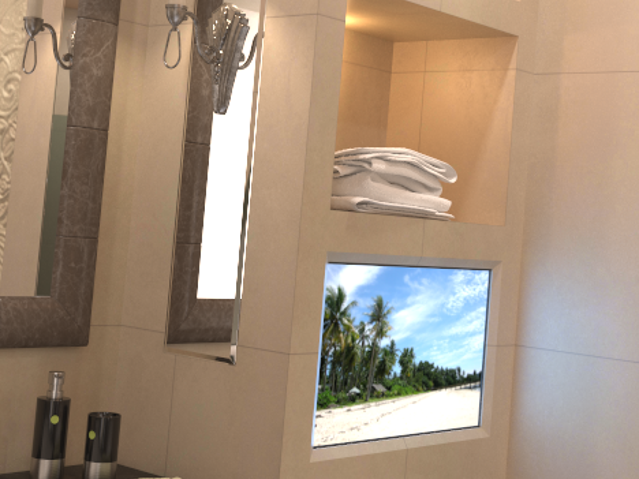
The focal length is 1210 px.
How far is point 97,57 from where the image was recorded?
2460 millimetres

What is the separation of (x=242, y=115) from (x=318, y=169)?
0.67ft

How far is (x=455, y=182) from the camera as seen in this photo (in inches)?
113

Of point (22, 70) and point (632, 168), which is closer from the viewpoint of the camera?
point (22, 70)

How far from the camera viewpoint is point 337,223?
235 centimetres

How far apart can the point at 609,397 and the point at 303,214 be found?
866 mm

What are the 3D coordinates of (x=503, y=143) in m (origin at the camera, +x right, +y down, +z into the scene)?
(0.43, -0.22, 2.79)

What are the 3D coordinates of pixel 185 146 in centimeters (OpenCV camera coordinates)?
(-27, -19, 249)

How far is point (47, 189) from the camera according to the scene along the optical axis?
2.42 m

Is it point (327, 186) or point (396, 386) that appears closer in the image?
point (327, 186)

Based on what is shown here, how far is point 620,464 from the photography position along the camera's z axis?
2640mm

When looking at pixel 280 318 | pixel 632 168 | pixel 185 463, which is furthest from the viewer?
pixel 632 168

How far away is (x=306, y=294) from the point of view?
2297 millimetres

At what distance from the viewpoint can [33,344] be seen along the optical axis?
7.92 feet

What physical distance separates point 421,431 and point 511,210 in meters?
0.55

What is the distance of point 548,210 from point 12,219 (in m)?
1.19

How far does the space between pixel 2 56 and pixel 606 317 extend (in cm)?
139

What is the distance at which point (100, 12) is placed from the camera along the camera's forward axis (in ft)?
8.06

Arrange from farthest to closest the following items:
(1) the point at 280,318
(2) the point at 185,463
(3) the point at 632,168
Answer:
(3) the point at 632,168 → (2) the point at 185,463 → (1) the point at 280,318

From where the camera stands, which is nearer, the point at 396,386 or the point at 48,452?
the point at 48,452

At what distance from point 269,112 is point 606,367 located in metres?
0.96

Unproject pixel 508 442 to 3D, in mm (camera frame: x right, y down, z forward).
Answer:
(441, 471, 2836)

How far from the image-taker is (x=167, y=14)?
232 centimetres
